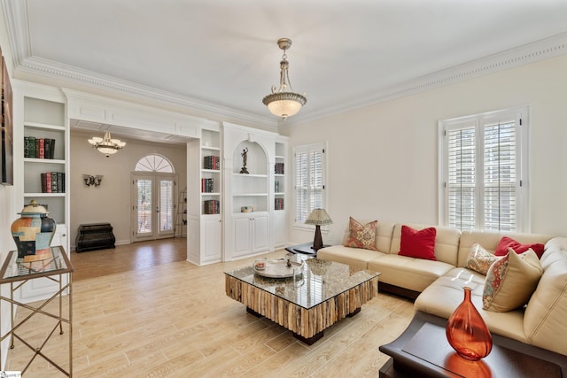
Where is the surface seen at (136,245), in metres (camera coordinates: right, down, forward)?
(-3.86, 1.49, 7.04)

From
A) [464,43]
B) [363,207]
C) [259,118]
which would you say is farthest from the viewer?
[259,118]

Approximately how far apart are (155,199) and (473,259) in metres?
7.76

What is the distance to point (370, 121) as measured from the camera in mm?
4785

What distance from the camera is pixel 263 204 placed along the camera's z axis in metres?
6.12

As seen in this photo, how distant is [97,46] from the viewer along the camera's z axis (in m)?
3.17

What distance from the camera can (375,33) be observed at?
2.93 meters

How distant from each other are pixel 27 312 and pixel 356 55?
497 centimetres

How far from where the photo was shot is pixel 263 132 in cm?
582

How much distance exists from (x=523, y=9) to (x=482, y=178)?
1917 millimetres

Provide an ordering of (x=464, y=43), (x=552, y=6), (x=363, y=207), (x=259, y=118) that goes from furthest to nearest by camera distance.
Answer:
1. (x=259, y=118)
2. (x=363, y=207)
3. (x=464, y=43)
4. (x=552, y=6)

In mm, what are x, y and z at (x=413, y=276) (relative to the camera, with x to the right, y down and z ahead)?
(1584, 1071, 3264)

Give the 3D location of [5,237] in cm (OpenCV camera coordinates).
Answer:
(-254, 45, 244)

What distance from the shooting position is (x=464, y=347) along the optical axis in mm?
1387

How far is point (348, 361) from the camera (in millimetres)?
2203

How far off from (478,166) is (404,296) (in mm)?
2003

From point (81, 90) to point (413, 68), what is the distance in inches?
188

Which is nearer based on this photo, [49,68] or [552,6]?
[552,6]

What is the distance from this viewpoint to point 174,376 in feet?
6.67

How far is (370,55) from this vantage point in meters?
3.40

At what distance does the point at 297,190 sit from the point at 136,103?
11.6 feet

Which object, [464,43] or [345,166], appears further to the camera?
[345,166]

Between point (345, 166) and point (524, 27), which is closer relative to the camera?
point (524, 27)
